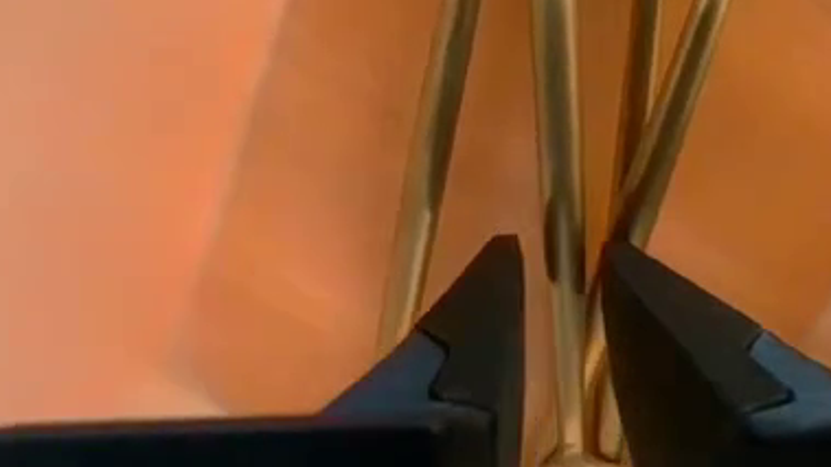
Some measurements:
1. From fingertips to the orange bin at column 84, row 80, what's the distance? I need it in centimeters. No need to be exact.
9
